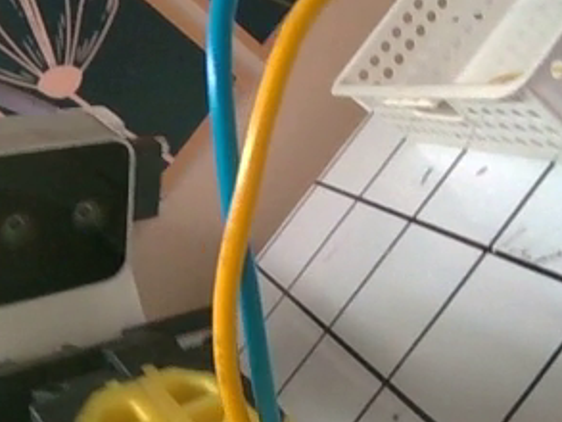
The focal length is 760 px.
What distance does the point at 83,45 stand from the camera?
0.736 meters

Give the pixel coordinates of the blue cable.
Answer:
[217, 89]

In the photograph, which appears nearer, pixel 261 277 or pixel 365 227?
pixel 365 227

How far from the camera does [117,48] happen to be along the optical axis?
2.450 ft

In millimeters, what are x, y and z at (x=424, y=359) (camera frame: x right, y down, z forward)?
(83, 86, 436)

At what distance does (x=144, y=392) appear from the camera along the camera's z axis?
17.9 centimetres

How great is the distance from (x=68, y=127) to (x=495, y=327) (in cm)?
28.7

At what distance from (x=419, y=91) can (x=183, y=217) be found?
1.236ft

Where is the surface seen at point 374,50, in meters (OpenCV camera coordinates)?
(0.075, -0.128, 0.611)

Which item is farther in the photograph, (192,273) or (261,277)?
(192,273)

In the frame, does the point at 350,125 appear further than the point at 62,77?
Yes

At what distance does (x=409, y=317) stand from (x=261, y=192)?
0.352 meters

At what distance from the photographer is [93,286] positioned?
0.205 metres

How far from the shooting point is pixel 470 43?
63.2 cm

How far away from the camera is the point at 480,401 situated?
380 mm

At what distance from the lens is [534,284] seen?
40.3 cm

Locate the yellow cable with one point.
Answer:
(244, 185)

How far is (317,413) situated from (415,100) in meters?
0.209

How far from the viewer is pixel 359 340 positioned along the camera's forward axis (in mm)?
502
